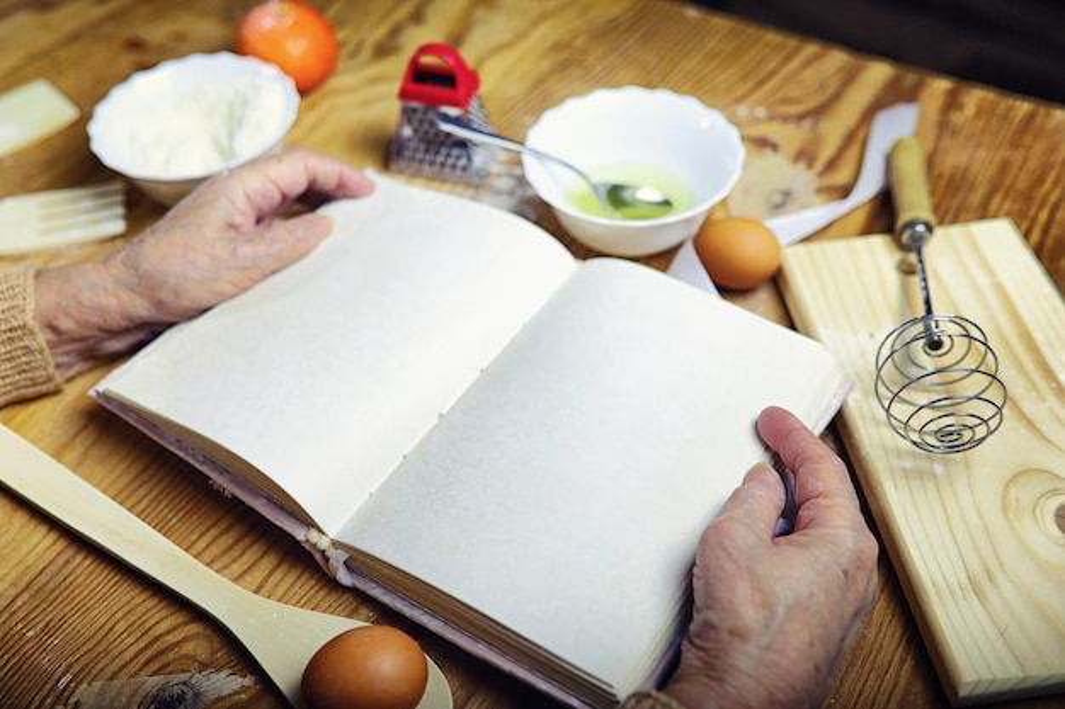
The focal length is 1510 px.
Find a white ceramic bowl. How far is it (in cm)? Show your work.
Position in the image: (635, 153)
Endpoints: (523, 162), (742, 162)
Span in the image = 742 - 523 = 219 px
True span ~ 14.3 cm
Depth = focal length * true span / span in the image = 1510 * 14.3 / 219 = 98.6 cm
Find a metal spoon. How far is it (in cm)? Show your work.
Position in the image: (599, 189)
Endpoints: (436, 116), (667, 211)
Span in the image = sqrt((667 - 436)**2 + (211 - 116)**2) = 250 px
True span ~ 15.9 cm
Depth = focal length * true span / span in the image = 1510 * 15.9 / 250 = 96.0 cm
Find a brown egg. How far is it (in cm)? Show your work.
Position in the image: (737, 252)
Endpoints: (694, 237), (780, 266)
Span in the image = sqrt((780 - 694)**2 + (266 - 237)**2) = 91 px
True span ~ 5.4 cm
Depth = focal length * true span / span in the image = 1510 * 5.4 / 91 = 89.6 cm
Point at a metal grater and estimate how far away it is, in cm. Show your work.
Position in the image: (422, 130)
Endpoints: (432, 43), (446, 181)
Span in the image = sqrt((446 - 432)**2 + (181 - 43)**2) = 139 px
True span ~ 9.2 cm
Depth = focal length * true span / span in the image = 1510 * 9.2 / 139 = 99.9 cm
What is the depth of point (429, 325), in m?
0.857
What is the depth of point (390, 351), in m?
0.846
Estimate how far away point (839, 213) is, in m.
0.970
